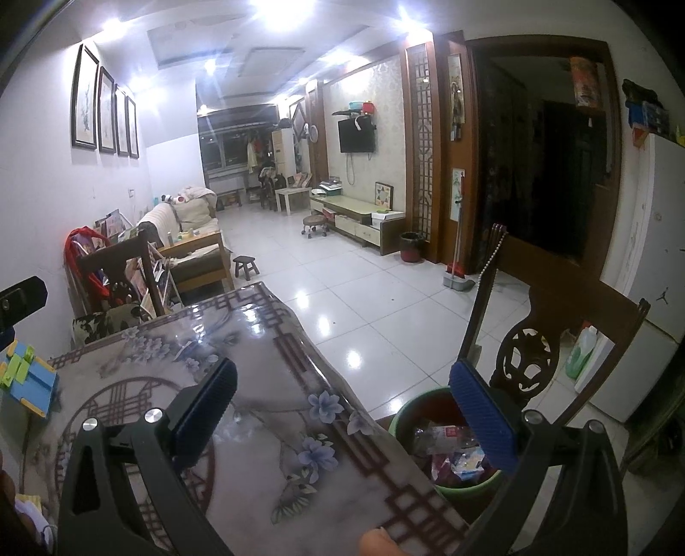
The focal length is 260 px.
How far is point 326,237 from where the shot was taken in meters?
3.387

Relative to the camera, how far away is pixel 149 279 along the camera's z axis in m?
0.869

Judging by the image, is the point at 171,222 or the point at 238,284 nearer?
the point at 238,284

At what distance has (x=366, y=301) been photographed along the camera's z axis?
204.0 cm

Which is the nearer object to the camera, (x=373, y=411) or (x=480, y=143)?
(x=373, y=411)

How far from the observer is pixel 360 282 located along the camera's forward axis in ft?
7.516

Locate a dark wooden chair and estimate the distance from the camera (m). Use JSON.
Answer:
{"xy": [535, 334], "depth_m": 0.468}

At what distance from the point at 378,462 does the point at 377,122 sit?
3.240 meters

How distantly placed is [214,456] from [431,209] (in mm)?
2547

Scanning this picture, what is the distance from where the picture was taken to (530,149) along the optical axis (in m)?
2.273

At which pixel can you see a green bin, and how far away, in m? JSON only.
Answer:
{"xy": [410, 427], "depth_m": 0.485}

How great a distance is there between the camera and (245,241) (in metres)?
3.531

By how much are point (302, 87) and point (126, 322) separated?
15.461ft

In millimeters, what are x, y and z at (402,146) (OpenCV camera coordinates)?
(631, -1518, 2472)

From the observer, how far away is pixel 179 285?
6.428 ft

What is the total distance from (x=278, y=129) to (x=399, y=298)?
439.1cm

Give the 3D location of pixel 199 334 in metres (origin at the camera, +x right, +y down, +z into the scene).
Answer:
(-0.354, 0.114, 0.574)

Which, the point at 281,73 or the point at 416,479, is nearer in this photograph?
the point at 416,479

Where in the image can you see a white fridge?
(655, 299)

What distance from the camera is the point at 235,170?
533.2 cm
